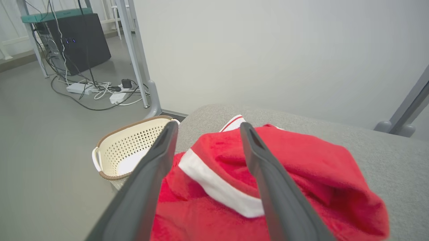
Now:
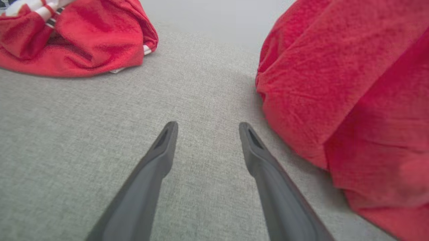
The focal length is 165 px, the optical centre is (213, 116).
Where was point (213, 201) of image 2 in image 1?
out of view
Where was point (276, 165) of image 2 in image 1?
on the gripper
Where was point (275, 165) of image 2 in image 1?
on the gripper
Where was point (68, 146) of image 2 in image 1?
out of view
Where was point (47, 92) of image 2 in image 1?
out of view
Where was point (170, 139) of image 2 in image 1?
moved
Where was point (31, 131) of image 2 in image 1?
out of view
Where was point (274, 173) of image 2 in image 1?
on the gripper
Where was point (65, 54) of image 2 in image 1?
out of view
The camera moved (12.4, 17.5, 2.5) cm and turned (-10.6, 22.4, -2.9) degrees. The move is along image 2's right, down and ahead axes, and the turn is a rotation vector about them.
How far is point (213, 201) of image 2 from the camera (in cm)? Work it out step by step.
In image 1: out of view, so can't triangulate
Depth ≈ 12.3 cm
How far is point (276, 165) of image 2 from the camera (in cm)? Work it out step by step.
In image 1: it moves with the camera, so can't triangulate
Depth ≈ 7.3 cm
